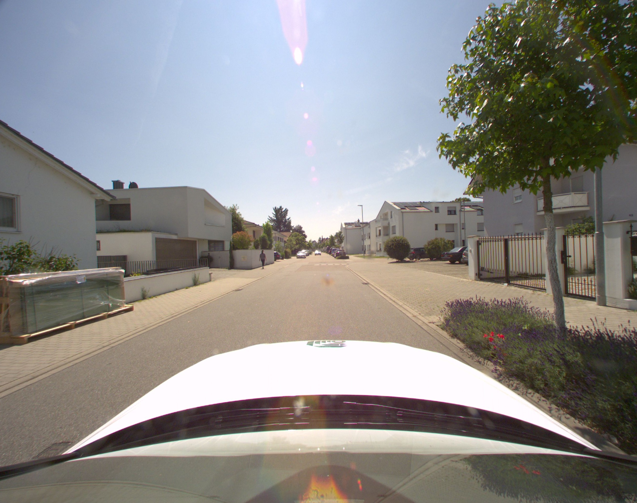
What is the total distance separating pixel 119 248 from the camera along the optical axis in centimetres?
1595

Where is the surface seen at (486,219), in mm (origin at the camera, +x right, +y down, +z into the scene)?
(15679, -2927, 22790)

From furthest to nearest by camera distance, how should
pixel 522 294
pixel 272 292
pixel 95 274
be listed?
pixel 272 292 → pixel 522 294 → pixel 95 274

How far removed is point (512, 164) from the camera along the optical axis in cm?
372

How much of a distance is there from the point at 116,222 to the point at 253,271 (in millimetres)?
10623

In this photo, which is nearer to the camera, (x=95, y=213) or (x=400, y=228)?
(x=95, y=213)

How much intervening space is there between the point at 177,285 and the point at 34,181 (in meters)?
5.94

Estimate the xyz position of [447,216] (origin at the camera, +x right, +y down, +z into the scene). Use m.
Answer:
(21.08, -5.68, 40.33)

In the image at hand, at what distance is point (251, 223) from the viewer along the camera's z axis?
38146mm

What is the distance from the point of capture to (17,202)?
26.6ft

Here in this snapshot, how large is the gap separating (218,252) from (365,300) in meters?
19.0

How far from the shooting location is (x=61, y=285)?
513cm

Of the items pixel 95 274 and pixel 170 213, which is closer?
pixel 95 274

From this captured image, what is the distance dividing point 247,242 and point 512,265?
21797mm

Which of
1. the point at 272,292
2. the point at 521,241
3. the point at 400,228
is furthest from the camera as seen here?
the point at 400,228

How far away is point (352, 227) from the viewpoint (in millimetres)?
68934

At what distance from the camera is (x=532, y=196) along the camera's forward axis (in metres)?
17.7

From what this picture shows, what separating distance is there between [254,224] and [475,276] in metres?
33.4

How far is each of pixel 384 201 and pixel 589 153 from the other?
43.9 m

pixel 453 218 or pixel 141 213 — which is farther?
pixel 453 218

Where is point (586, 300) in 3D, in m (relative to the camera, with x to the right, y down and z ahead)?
(6.32, 1.20, 5.72)

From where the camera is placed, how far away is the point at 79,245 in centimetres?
1009

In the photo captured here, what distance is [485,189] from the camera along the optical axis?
3.79 metres
